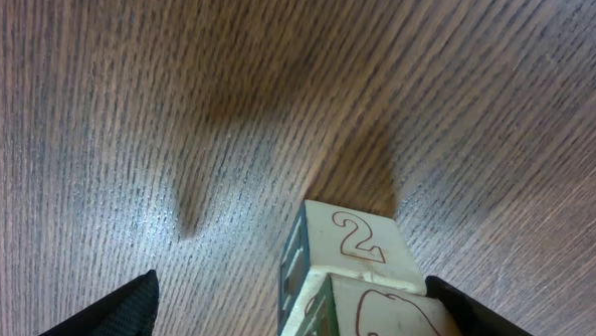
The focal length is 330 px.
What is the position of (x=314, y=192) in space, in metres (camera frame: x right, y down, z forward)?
(0.005, 0.008, 0.101)

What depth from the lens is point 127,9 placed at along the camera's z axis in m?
0.076

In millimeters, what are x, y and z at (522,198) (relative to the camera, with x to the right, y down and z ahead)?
(71, 10, 105)

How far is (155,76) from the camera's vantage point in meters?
0.084

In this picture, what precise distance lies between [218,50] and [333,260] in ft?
0.193

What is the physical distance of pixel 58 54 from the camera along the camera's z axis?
0.263 ft

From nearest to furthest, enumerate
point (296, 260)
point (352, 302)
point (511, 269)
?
point (352, 302), point (296, 260), point (511, 269)

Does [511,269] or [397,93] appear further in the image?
[511,269]

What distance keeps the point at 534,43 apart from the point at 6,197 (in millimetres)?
157

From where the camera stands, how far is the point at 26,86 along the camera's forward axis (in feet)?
0.274

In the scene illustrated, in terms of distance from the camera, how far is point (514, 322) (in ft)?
0.436

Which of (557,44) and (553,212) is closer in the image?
(557,44)

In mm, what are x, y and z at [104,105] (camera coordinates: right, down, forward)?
(-52, -17, 86)

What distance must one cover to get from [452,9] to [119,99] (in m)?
0.088

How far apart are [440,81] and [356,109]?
23 mm

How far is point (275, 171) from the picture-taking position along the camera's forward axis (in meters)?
0.098

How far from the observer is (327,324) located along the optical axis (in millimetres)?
67

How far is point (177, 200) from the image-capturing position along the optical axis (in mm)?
101

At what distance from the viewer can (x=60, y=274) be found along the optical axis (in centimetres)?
11.4

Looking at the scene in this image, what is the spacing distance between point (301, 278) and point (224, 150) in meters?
0.041

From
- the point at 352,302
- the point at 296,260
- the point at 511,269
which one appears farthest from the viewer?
the point at 511,269

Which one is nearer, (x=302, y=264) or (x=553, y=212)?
(x=302, y=264)

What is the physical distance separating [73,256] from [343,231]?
0.307 feet
